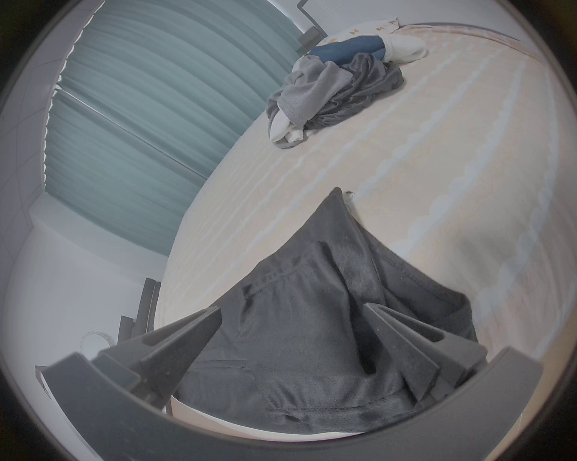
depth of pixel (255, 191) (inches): 14.1
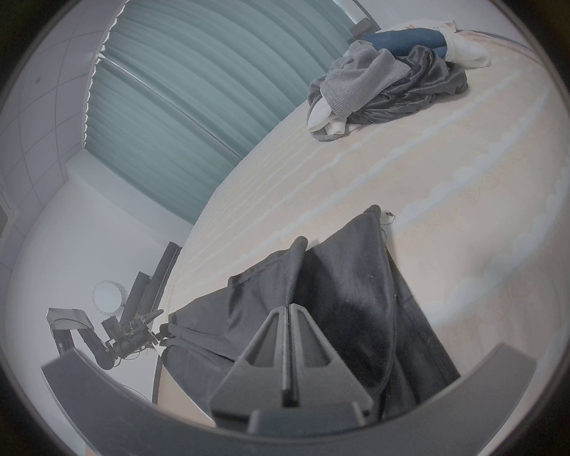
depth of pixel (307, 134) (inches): 15.7
